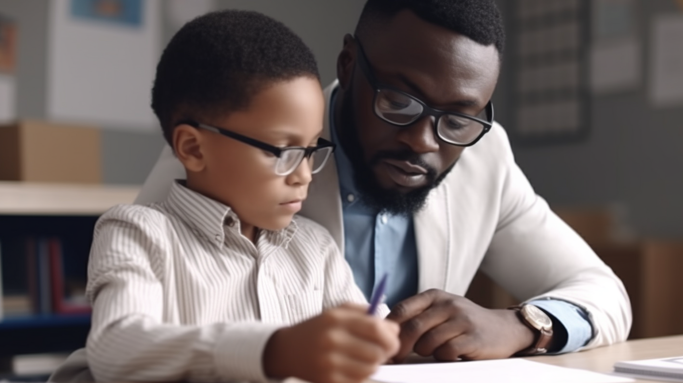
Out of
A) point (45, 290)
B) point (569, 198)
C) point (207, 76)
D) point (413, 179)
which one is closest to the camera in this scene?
point (207, 76)

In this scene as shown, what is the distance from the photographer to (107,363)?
2.79 feet

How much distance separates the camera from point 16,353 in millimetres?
2512

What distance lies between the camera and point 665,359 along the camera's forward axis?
43.1 inches

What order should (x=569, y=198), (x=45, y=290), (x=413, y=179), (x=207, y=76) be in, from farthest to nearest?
1. (x=569, y=198)
2. (x=45, y=290)
3. (x=413, y=179)
4. (x=207, y=76)

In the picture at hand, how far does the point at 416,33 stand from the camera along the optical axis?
1268 mm

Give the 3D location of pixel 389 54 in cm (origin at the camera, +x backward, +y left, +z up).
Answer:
(-129, -7, 20)

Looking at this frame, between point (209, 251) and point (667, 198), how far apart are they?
2.67 m

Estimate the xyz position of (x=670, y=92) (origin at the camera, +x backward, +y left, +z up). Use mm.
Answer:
(-3278, -1232, 372)

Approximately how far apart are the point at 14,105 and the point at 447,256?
2021mm

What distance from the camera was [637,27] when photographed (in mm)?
3419

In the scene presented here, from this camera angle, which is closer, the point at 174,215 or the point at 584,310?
the point at 174,215

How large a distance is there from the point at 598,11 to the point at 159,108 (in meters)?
2.88

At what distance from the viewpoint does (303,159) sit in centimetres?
102

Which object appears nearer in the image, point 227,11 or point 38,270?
point 227,11

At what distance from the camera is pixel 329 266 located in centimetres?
115

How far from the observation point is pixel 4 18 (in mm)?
2940

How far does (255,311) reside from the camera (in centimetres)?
101

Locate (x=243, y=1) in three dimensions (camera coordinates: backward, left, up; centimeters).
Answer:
(-349, 39, 76)

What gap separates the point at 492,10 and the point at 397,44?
17 cm

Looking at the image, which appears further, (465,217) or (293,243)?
(465,217)

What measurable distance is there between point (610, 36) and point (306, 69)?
2.77 metres

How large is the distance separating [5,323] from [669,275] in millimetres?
2103
